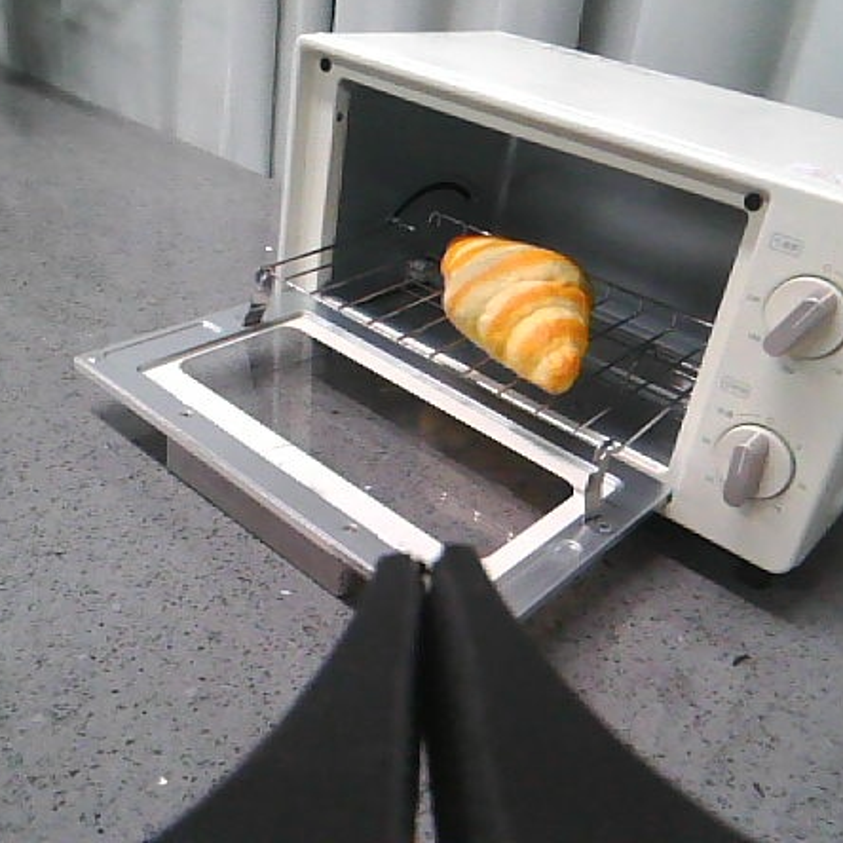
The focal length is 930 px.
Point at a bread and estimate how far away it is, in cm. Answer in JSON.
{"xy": [515, 297], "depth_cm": 48.7}
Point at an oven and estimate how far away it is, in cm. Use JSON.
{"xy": [773, 253], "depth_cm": 40.0}
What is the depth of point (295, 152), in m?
0.585
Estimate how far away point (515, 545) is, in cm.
41.7
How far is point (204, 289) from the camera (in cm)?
68.9
